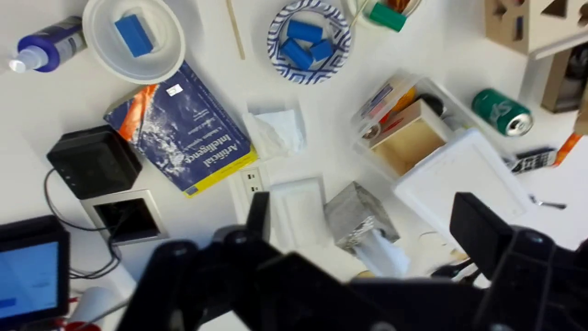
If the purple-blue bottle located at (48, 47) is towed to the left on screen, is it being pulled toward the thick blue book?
No.
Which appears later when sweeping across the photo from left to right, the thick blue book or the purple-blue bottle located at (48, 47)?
The thick blue book.
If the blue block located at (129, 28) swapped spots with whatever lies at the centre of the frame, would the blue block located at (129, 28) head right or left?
Right.
